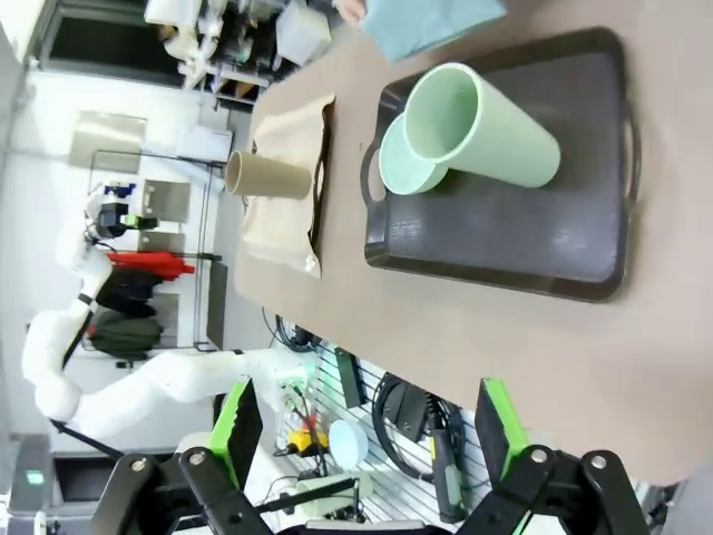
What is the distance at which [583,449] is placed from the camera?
0.350 meters

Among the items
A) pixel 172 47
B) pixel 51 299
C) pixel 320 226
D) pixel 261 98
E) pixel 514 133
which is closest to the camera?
pixel 514 133

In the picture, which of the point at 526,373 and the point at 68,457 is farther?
the point at 68,457

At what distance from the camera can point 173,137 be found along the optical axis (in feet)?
12.578

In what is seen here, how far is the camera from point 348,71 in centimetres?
71.6

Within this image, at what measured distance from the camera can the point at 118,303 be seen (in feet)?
12.259

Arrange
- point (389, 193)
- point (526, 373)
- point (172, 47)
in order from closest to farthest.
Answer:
1. point (526, 373)
2. point (389, 193)
3. point (172, 47)

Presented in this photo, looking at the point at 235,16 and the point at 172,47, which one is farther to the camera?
the point at 172,47

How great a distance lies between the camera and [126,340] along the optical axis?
3821 mm

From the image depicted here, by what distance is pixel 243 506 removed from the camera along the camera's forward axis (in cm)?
7.8

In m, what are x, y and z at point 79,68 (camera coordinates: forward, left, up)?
(2.973, 2.838, 2.099)

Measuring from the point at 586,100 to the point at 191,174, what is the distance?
4.342 m

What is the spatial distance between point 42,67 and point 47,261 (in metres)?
2.016

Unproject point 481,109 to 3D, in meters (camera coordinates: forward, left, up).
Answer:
(0.276, -0.090, 0.125)

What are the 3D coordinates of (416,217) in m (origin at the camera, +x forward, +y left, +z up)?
(0.559, -0.077, 0.083)

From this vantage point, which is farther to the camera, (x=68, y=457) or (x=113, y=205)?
(x=68, y=457)

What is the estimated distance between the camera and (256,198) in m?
1.012

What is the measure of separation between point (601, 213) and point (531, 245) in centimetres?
8.7

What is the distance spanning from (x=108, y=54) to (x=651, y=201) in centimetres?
455.0

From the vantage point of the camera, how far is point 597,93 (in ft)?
1.121

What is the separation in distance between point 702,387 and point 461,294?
307mm

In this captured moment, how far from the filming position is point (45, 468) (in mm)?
3375

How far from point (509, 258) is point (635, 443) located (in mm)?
245
